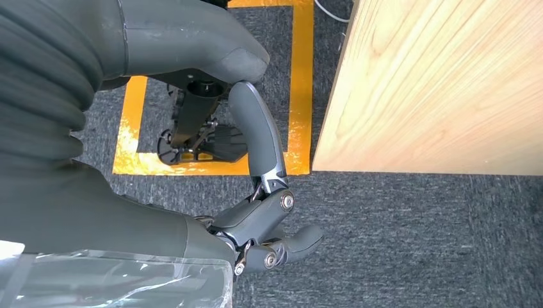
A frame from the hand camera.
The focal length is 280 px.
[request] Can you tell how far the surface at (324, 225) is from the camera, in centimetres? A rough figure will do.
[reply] 70 centimetres
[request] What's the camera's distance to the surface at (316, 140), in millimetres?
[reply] 765 millimetres
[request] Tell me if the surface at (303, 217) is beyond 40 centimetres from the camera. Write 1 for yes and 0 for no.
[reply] 1
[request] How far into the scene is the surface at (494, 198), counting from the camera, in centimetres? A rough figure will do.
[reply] 68 centimetres
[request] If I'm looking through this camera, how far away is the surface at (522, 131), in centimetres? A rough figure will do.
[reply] 44 centimetres
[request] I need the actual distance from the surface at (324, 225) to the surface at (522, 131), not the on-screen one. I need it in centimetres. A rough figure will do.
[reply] 43 centimetres
